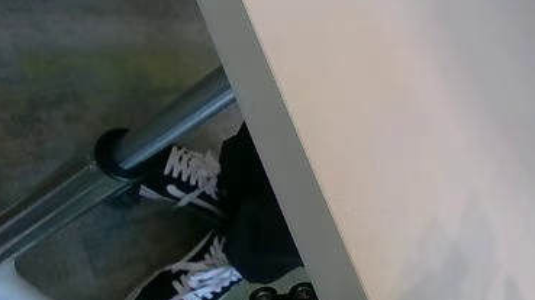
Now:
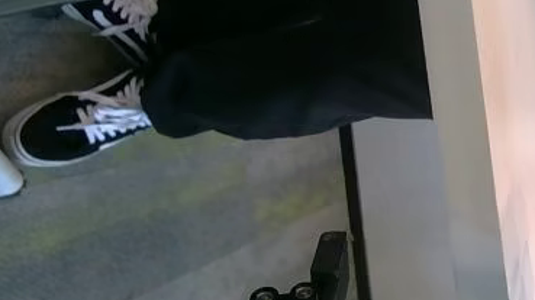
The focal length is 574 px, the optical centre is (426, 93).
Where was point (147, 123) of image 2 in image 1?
[238, 277]
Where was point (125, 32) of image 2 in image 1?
[198, 197]
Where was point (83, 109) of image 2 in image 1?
[178, 280]
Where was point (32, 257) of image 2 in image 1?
out of view
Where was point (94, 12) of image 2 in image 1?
[168, 187]
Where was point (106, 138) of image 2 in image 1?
out of view
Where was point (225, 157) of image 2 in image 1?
hidden
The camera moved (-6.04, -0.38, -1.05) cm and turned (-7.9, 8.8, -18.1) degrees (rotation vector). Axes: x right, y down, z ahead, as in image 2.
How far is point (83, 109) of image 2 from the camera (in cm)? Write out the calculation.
Match in image 1: (178, 280)
Lens distortion: small
Corrected for the turn = (178, 280) rotated by (7.9, -8.8, 18.1) degrees = (37, 105)
Disparity in x = 37 − 83 = -46 px
Pixels from centre = 37 − 426 = -389 px
Depth = (focal length × move right − pixels from centre × move ahead) ÷ disparity = (574 × (-6.04) − (-389) × (-1.05)) ÷ (-46) = (-3466.96 − 408.45) ÷ (-46) = -3875.41 ÷ (-46) = 84.2 cm
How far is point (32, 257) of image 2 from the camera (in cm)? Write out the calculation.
Match in image 1: out of view, so can't triangulate
Estimated depth ≈ 81.7 cm
